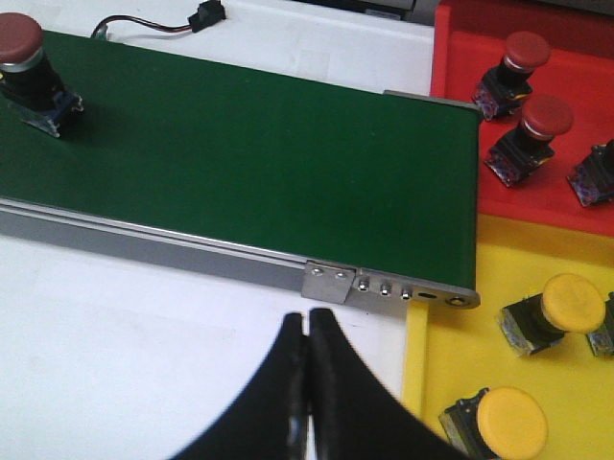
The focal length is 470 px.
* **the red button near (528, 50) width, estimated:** 3.5 centimeters
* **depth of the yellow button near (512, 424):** 25.6 centimeters
